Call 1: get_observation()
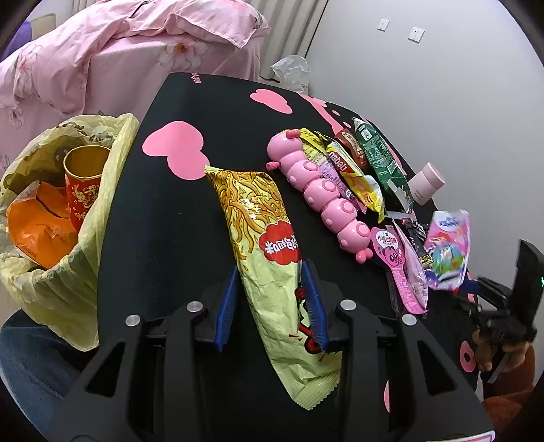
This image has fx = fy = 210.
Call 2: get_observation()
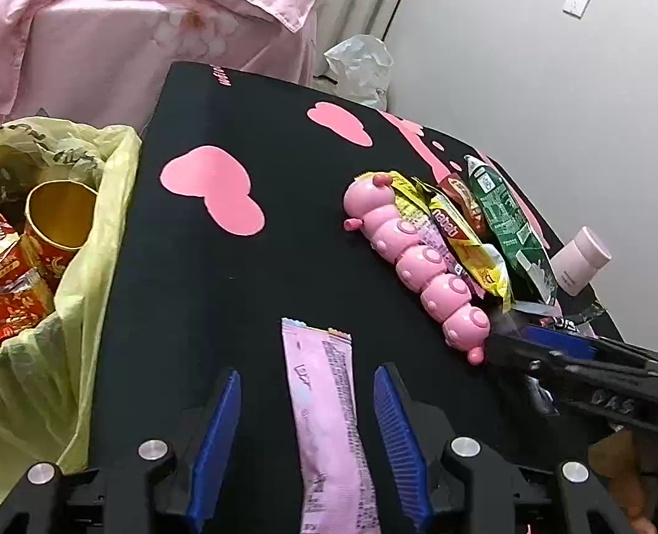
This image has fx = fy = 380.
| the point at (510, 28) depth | 102.2 centimeters |
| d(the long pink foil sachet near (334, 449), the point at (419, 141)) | 42.4 centimeters |
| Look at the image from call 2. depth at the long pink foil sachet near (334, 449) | 14.4 centimeters |
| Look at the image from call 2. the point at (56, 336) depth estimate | 14.8 centimeters |
